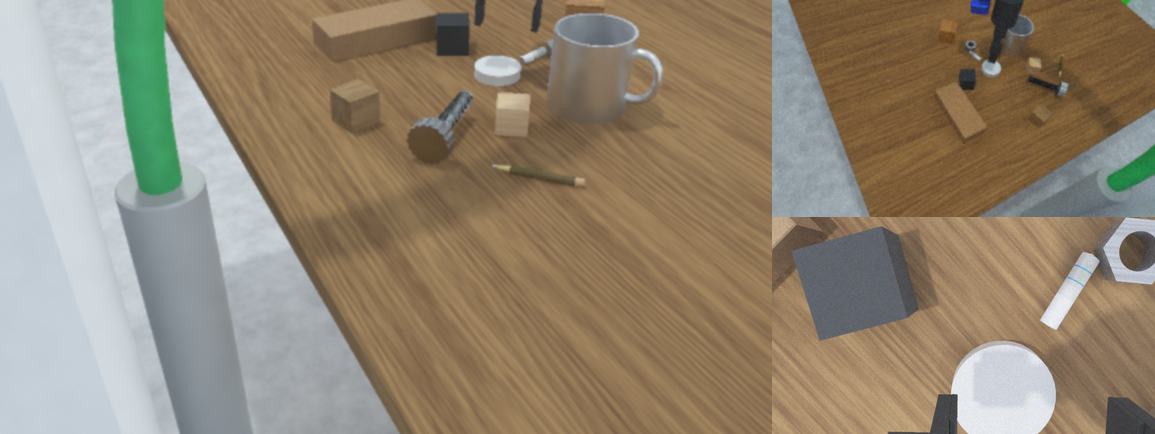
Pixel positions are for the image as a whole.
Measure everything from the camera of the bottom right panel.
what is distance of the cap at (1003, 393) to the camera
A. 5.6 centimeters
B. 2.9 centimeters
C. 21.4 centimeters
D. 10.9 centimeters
C.
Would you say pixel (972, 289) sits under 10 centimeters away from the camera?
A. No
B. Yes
A.
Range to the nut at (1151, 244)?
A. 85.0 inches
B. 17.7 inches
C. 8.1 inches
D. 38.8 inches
C.
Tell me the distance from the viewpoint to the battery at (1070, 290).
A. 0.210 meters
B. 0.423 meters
A.
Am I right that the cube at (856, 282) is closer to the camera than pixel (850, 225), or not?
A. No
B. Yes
B.
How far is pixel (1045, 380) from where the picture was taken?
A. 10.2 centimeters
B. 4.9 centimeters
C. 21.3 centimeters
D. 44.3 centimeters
C.
